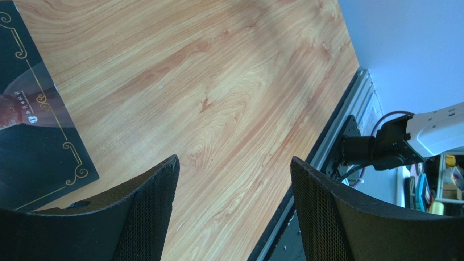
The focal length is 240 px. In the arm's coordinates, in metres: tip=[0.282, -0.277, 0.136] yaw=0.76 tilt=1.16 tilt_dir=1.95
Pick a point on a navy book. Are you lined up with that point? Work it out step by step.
Navy book: pixel (47, 168)
Going straight down, the gripper lands at: (155, 163)
Offset right in the picture ≈ -0.090 m
Offset up in the picture ≈ -0.005 m
Picture right, in the arm's axes = (cos(yaw), sin(yaw)) = (cos(0.76), sin(0.76)) = (0.725, 0.689)
Picture up, in the arm's axes = (-sin(yaw), cos(yaw)) = (-0.689, 0.725)
Move = offset right · picture right + offset up · picture up = -0.090 · (0.725, 0.689) + (-0.005) · (-0.689, 0.725) = (-0.062, -0.066) m
Target = tip + move = (0.282, -0.277) + (-0.062, -0.066) = (0.220, -0.343) m
Length of the move = √((-0.062)² + (-0.066)²) = 0.091 m
Lined up (within 0.02 m)? 0.091 ≥ 0.02, so no
